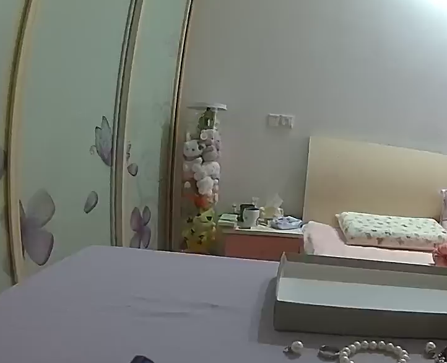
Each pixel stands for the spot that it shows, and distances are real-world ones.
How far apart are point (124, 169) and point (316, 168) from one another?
1235 mm

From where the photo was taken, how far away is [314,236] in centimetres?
209.7

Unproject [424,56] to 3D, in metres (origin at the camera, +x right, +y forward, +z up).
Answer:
(1.326, 2.296, 0.940)

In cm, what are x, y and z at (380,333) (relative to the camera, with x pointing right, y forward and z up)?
(17.3, 37.3, -16.8)

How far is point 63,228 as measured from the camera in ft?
4.253

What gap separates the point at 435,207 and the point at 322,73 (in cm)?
118.3

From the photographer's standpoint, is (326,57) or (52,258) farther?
(326,57)

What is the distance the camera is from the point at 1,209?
88.6 centimetres

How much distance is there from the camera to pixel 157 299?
1.582ft

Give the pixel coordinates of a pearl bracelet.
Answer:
(374, 360)

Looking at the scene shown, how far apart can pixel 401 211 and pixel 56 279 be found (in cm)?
227.2

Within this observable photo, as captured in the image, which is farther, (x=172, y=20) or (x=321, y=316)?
(x=172, y=20)

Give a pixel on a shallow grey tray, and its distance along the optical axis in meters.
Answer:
[400,326], 0.368 meters

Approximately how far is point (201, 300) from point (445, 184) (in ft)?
7.643

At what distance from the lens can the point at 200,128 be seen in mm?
2370

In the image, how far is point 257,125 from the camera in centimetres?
249.7

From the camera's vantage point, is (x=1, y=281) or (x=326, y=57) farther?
(x=326, y=57)

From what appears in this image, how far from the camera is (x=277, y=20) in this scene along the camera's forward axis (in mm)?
2443

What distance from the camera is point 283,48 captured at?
2449 mm
